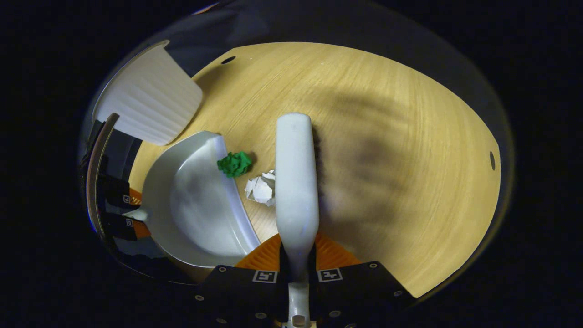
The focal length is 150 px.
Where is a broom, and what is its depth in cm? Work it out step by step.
Pixel: (296, 182)
Endpoints: (276, 221), (319, 219)
Size in the image = sqrt((319 - 276)**2 + (221 - 219)**2) = 43 px
Physical size ~ 3.3 cm
Distance from the camera = focal length * physical size / size in the image = 150 * 3.3 / 43 = 11.5 cm
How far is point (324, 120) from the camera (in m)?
0.18
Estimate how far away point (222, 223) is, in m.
0.17
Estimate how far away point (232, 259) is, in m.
0.15
